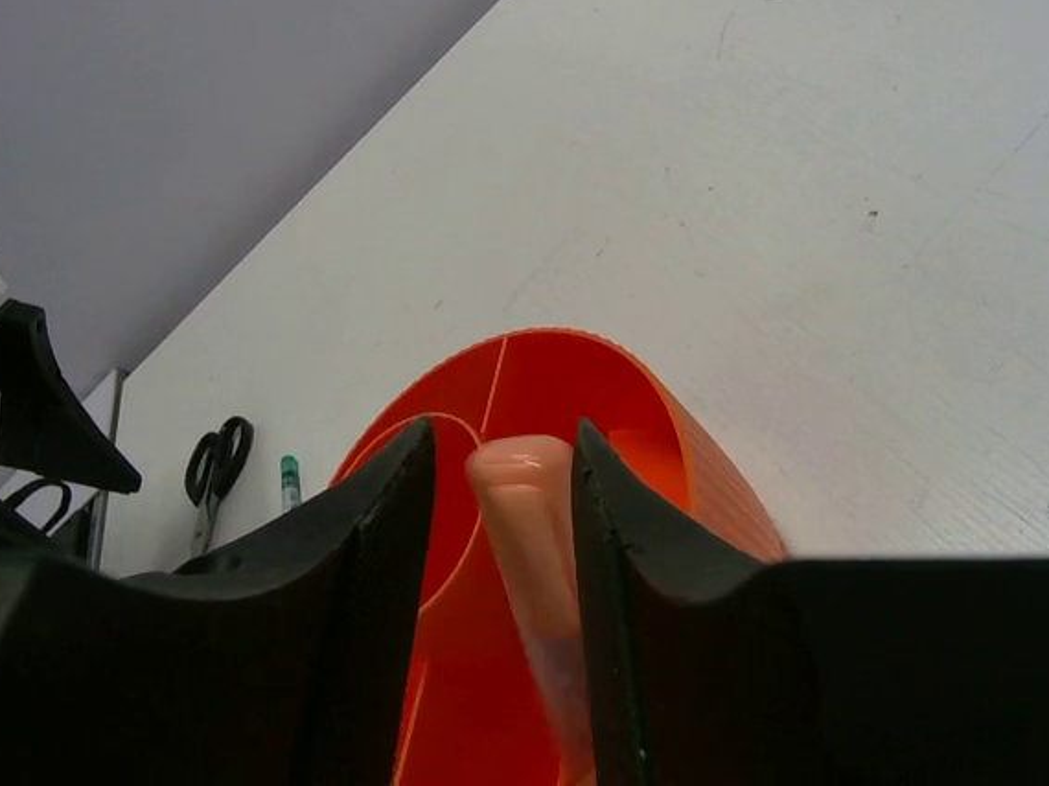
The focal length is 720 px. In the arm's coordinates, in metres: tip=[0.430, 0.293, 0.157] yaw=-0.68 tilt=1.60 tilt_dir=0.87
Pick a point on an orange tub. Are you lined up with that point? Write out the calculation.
Orange tub: pixel (477, 726)
Going straight down, the gripper lands at: (506, 438)
Gap right in the picture ~ -0.059 m
Gap up in the picture ~ -0.032 m
Picture right, in the arm's axes = (cos(yaw), sin(yaw)) = (cos(-0.68), sin(-0.68)) = (0.778, -0.629)
Picture up, in the arm's axes = (-sin(yaw), cos(yaw)) = (0.629, 0.778)
Move = gap right * picture right + gap up * picture up = -0.059 * (0.778, -0.629) + (-0.032) * (0.629, 0.778) = (-0.066, 0.012) m
New position = tip + move = (0.430, 0.293) + (-0.066, 0.012) = (0.364, 0.305) m
Distance to move = sqrt((-0.066)**2 + 0.012**2) = 0.067 m
Lined up (within 0.02 m)? 0.067 >= 0.02, so no
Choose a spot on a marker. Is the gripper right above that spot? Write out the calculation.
Marker: pixel (293, 481)
Going straight down, the gripper lands at: (506, 438)
Gap right in the picture ~ -0.266 m
Gap up in the picture ~ 0.150 m (measured in the arm's xy plane; from this camera angle, the point appears below the landing spot)
Picture right, in the arm's axes = (cos(yaw), sin(yaw)) = (cos(-0.68), sin(-0.68)) = (0.778, -0.629)
Picture up, in the arm's axes = (-sin(yaw), cos(yaw)) = (0.629, 0.778)
Move = gap right * picture right + gap up * picture up = -0.266 * (0.778, -0.629) + 0.150 * (0.629, 0.778) = (-0.113, 0.284) m
New position = tip + move = (0.430, 0.293) + (-0.113, 0.284) = (0.317, 0.577) m
Distance to move = sqrt((-0.113)**2 + 0.284**2) = 0.306 m
Lined up (within 0.02 m)? 0.306 >= 0.02, so no
